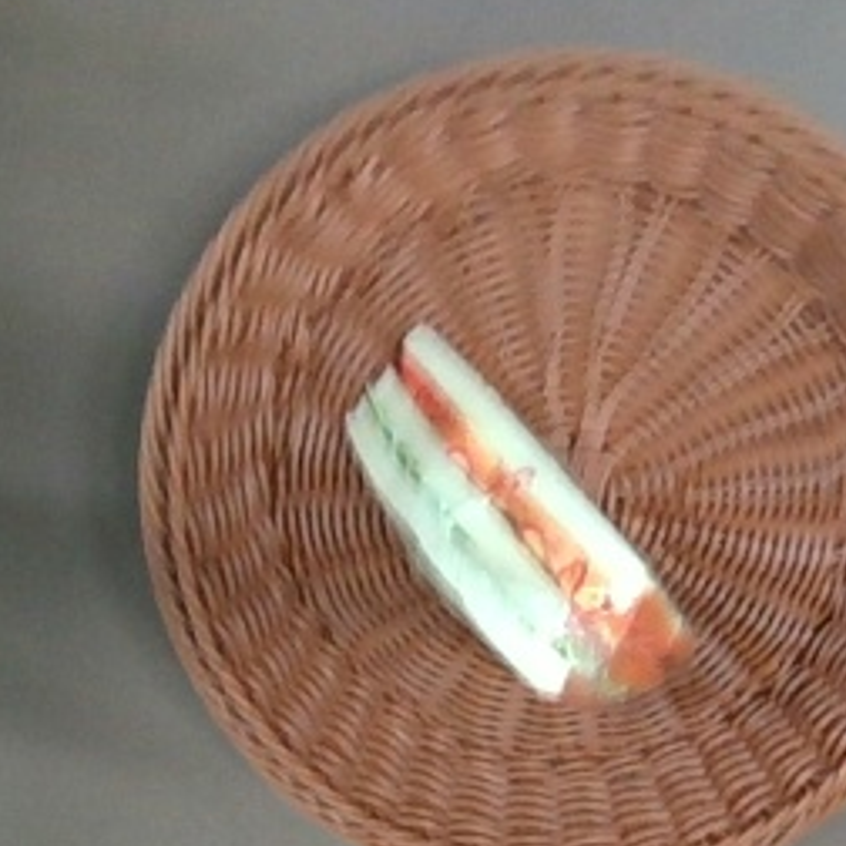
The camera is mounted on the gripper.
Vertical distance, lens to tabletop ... 48.9 centimetres
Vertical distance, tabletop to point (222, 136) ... 0.0 centimetres
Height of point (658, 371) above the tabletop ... 1.6 centimetres
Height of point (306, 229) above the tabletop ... 4.4 centimetres
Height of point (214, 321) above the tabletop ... 5.5 centimetres
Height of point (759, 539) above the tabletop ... 1.6 centimetres
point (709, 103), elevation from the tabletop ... 5.3 centimetres
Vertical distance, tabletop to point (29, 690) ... 0.0 centimetres
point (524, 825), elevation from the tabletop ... 3.9 centimetres
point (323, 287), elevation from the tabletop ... 2.0 centimetres
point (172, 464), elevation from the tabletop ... 5.7 centimetres
